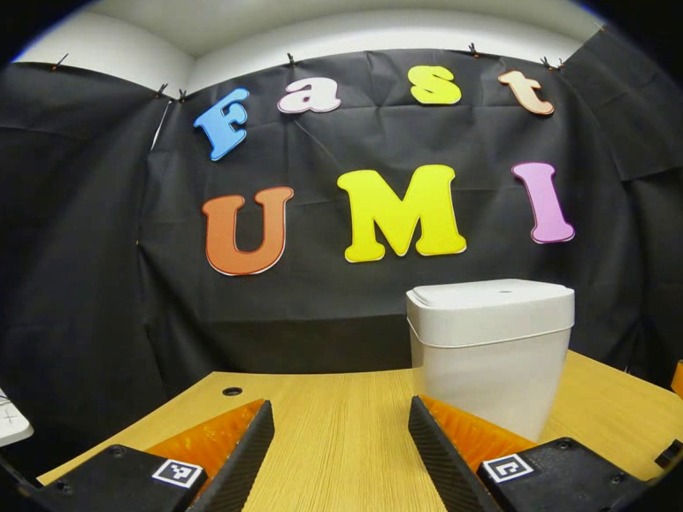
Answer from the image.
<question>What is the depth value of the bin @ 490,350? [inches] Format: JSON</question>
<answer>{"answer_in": 9.2}</answer>
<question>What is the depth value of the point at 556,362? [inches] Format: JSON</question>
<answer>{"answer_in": 9.1}</answer>
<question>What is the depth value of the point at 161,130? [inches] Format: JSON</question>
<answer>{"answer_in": 31.3}</answer>
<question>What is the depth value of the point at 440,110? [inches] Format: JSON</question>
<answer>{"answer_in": 30.6}</answer>
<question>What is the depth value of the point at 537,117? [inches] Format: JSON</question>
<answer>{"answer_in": 27.8}</answer>
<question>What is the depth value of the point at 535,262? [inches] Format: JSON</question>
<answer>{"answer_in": 26.3}</answer>
